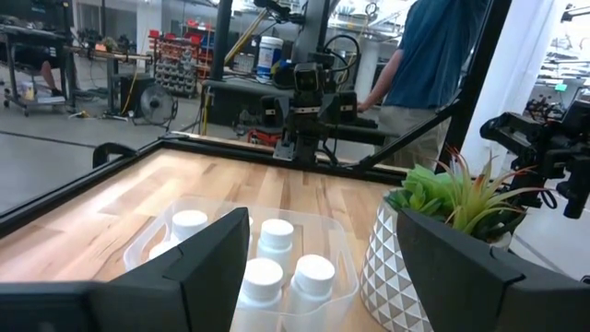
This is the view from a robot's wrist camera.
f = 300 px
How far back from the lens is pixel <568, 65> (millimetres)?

3241 mm

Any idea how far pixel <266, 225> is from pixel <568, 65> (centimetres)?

434.1 cm

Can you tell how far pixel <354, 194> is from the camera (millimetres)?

695 mm

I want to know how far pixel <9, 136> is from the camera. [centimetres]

272.5 cm

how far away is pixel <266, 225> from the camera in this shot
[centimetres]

35.0 cm

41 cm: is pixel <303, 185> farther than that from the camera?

yes

